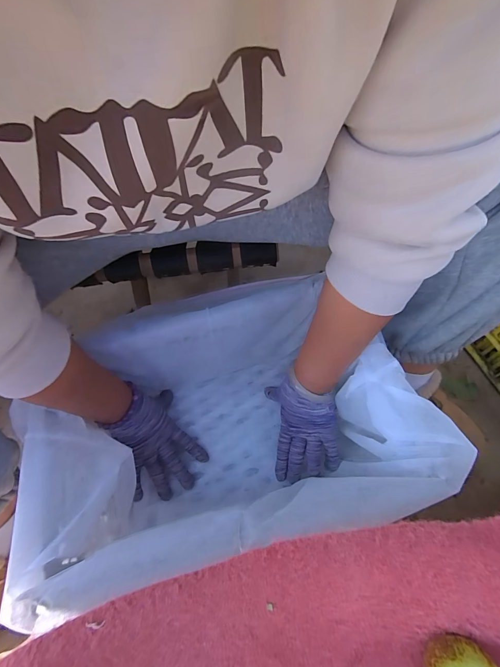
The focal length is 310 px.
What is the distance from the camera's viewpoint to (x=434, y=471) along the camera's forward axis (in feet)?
0.94

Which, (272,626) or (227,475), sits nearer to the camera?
(272,626)

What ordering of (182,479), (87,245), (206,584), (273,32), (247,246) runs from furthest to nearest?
(182,479) > (247,246) > (87,245) > (206,584) > (273,32)

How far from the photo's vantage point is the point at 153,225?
0.23 metres

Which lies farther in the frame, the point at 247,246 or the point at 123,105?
the point at 247,246

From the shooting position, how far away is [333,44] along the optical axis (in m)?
0.14

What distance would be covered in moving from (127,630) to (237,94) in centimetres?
29.3

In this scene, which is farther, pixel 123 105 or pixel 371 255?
pixel 371 255

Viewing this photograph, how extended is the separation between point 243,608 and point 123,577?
14.8 cm

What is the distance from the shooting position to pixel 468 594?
0.14 m

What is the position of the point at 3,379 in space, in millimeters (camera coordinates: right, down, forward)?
(-200, 38, 247)

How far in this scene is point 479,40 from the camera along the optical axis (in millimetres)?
145

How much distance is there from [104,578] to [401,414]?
0.32 meters

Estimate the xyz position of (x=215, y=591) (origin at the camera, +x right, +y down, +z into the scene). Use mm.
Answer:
(-19, 143, 164)

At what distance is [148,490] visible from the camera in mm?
454

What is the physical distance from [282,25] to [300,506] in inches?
12.87

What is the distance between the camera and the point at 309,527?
263 mm

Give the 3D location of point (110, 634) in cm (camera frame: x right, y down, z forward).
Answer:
(-7.3, 15.7, 15.3)

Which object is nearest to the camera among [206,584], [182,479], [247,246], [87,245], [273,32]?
[273,32]

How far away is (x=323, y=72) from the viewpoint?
0.486 feet

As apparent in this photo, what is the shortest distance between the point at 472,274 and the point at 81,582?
45.1cm

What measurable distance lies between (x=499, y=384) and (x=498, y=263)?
413 millimetres

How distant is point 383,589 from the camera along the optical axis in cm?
15.1
